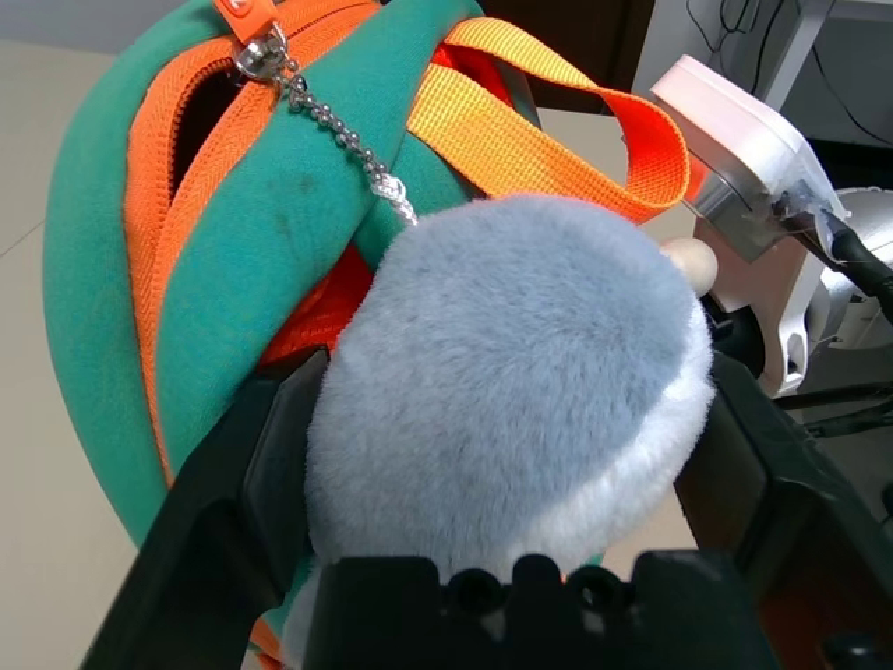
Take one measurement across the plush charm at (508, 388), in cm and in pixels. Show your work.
Physical size ≈ 6.2 cm
Opposite edges: (327, 374), (708, 405)
Size in pixels = sqrt((708 - 327)^2 + (405 - 374)^2) = 382 px
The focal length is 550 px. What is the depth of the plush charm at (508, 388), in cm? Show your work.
Depth = focal length * physical size / size in pixels = 550 * 6.2 / 382 = 8.9 cm
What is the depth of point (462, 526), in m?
0.081
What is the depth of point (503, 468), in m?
0.081
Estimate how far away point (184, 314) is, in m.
0.090
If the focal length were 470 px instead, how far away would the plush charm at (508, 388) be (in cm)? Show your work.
Depth = focal length * physical size / size in pixels = 470 * 6.2 / 382 = 7.6 cm
